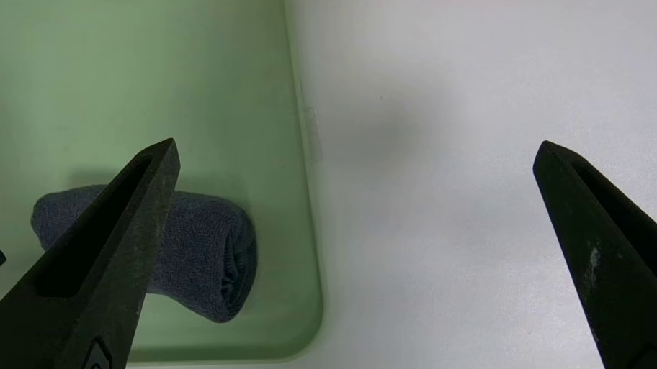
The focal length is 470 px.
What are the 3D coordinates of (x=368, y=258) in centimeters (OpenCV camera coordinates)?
(2.2, 4.1, 26.4)

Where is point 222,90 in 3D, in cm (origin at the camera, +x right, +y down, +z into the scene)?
(-6.4, -5.6, 27.8)

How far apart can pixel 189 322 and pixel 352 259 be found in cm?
11.1

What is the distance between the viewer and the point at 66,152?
0.994 ft

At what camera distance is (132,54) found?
291 mm

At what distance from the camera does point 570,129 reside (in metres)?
0.240

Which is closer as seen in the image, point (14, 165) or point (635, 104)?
point (635, 104)

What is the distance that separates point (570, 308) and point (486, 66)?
0.435 ft

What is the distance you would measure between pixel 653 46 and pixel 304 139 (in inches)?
7.16

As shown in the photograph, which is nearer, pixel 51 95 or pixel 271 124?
pixel 271 124

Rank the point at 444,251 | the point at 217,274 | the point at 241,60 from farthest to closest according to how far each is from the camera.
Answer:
the point at 241,60 → the point at 444,251 → the point at 217,274

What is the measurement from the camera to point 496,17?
0.807 ft

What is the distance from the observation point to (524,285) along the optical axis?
0.810ft

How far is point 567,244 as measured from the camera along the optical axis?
103mm

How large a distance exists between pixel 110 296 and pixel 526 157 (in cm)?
22.0

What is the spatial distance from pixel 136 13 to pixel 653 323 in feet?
1.000

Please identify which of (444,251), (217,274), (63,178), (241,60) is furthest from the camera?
(63,178)

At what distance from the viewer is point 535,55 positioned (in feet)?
0.796

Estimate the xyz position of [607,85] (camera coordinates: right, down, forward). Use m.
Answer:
(0.139, -0.050, 0.236)

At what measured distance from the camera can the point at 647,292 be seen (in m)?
0.076

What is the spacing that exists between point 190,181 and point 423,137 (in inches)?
5.58

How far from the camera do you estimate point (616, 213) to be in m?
0.093

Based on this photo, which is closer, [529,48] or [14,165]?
[529,48]
